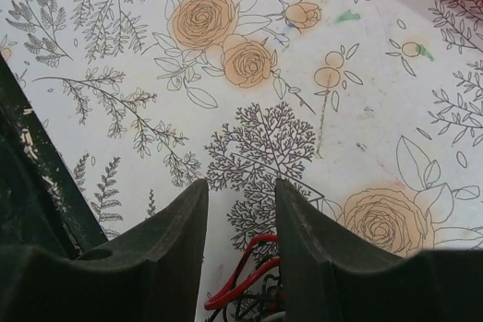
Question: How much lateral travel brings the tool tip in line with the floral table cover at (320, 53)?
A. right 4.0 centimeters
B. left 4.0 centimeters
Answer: A. right 4.0 centimeters

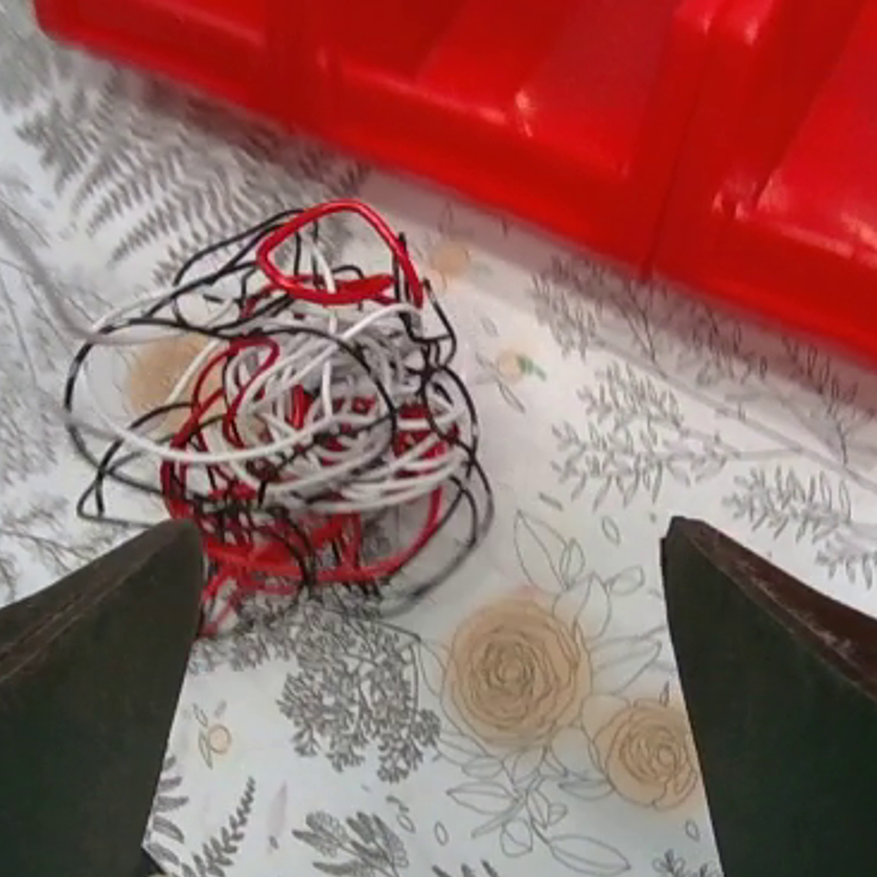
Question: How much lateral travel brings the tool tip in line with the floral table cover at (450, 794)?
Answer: Right 0.5 centimeters.

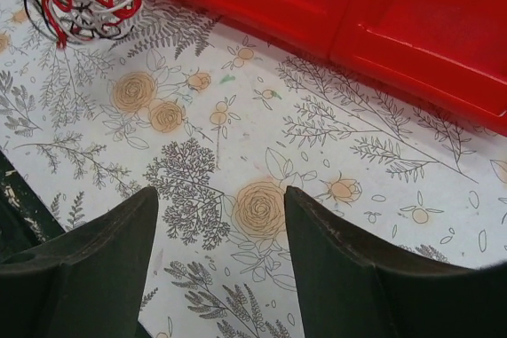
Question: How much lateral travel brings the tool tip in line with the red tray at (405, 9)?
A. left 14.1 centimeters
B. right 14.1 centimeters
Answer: B. right 14.1 centimeters

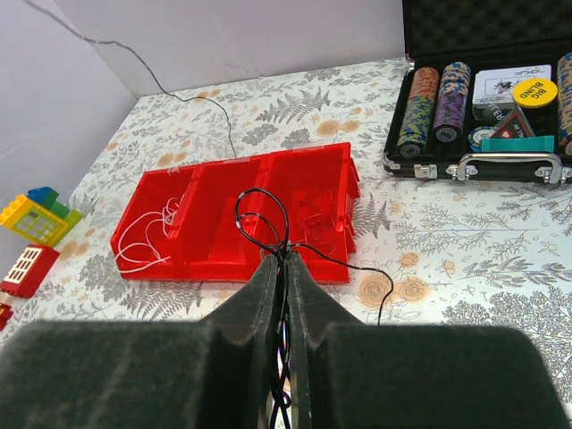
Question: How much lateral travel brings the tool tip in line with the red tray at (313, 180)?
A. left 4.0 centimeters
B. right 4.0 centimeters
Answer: B. right 4.0 centimeters

